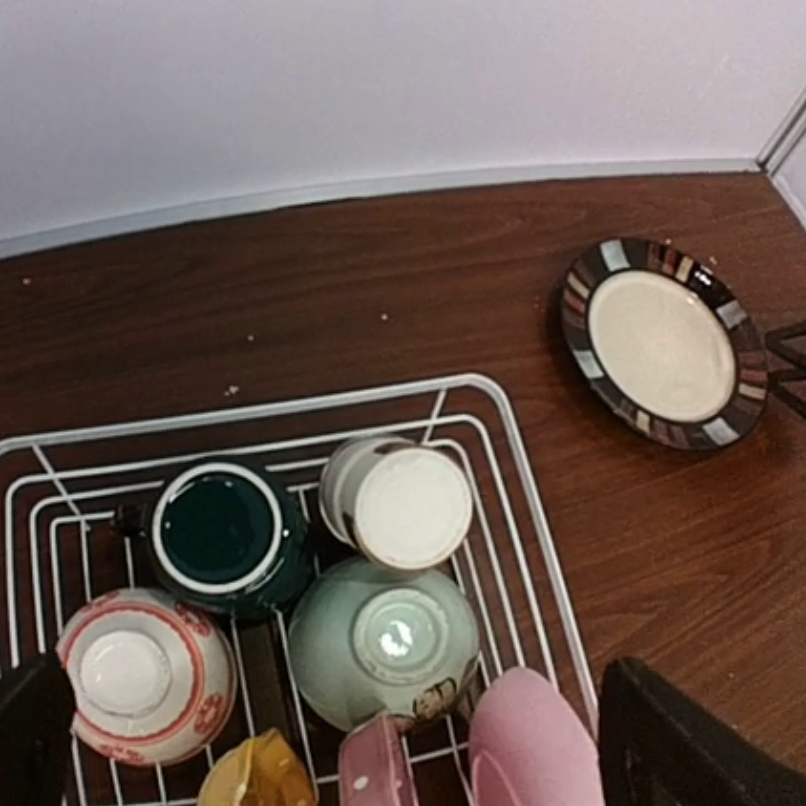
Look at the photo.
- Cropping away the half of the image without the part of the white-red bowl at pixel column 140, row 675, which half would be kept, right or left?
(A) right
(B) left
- B
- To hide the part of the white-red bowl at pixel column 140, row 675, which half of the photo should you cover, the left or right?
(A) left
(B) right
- A
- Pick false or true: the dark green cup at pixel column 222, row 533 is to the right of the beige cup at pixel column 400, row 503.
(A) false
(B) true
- A
